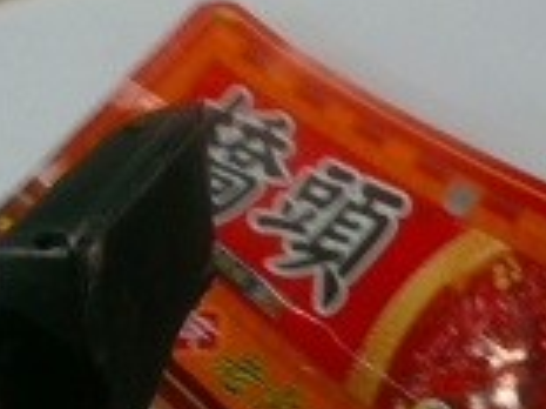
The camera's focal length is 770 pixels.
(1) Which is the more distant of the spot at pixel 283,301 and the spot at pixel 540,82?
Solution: The spot at pixel 540,82.
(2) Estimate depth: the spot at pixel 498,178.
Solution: 17.0 centimeters.
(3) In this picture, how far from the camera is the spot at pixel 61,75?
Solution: 24.6 centimeters.
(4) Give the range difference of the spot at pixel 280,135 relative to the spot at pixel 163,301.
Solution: 11.1 centimeters.
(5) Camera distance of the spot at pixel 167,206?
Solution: 8.5 centimeters.
